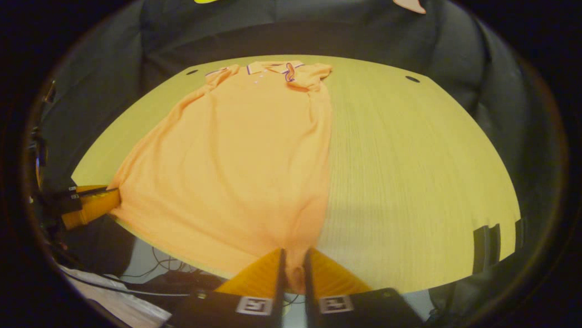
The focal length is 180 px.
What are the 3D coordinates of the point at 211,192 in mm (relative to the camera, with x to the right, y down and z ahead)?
(-88, 35, 181)

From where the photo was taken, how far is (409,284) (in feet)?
0.335

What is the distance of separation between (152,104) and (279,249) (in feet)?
1.875

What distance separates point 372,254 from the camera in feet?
0.433

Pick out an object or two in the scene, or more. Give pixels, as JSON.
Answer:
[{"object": "dark bracket", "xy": [487, 241]}]

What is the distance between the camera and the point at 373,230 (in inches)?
5.84

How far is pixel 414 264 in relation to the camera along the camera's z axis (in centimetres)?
11.6

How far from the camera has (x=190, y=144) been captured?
0.768ft

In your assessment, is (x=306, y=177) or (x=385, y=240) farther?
(x=306, y=177)

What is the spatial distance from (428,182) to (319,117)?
0.189 metres

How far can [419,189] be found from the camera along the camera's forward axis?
0.173 meters

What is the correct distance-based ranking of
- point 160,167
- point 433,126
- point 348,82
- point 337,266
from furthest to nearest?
point 348,82 > point 433,126 > point 160,167 > point 337,266

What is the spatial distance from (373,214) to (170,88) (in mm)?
696

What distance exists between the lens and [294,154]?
0.709ft

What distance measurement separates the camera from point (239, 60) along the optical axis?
1.939 ft

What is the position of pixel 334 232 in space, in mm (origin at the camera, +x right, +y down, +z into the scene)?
(40, 71, 151)

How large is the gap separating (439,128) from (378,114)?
143 millimetres

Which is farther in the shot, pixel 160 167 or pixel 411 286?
pixel 160 167
